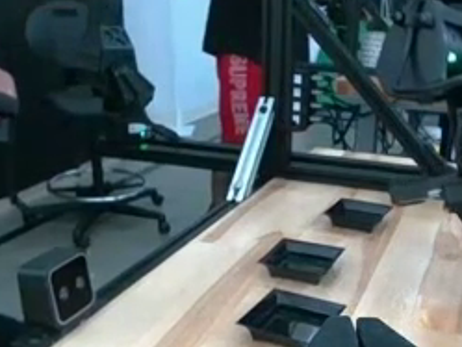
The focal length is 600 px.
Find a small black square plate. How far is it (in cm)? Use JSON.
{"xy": [286, 318], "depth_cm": 44.9}
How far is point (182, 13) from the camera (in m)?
3.98
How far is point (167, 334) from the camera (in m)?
0.44
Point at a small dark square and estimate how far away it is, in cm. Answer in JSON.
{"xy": [357, 214], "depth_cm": 67.7}
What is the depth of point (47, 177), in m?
3.61
